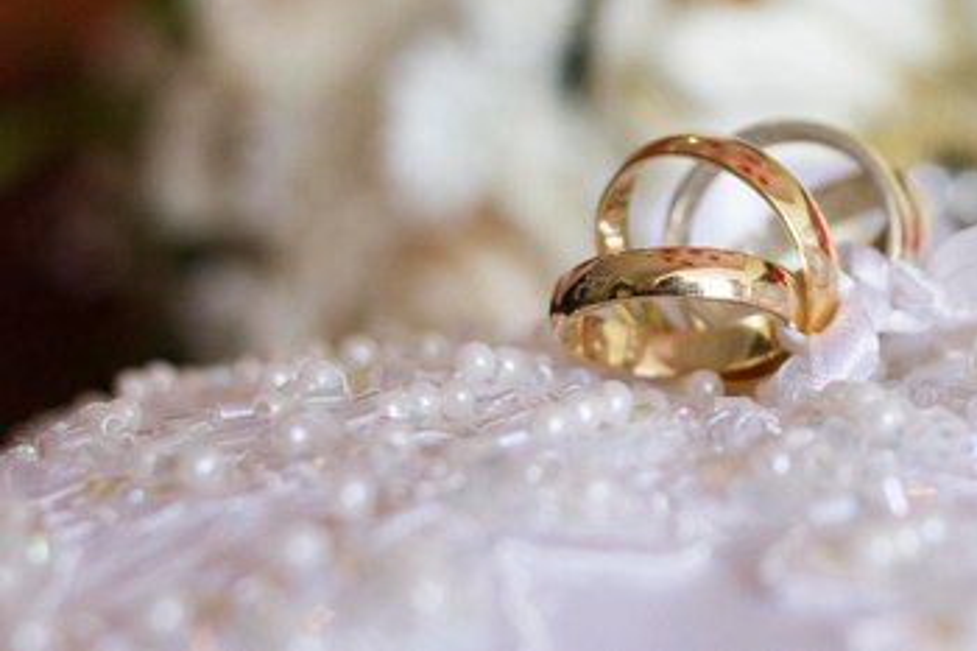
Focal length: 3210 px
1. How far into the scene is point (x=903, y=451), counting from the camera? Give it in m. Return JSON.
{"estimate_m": 0.244}
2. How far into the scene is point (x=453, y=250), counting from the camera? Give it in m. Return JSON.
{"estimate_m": 0.405}
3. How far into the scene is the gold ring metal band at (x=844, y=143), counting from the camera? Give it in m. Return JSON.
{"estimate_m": 0.281}
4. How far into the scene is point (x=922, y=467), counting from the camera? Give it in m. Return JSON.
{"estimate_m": 0.242}
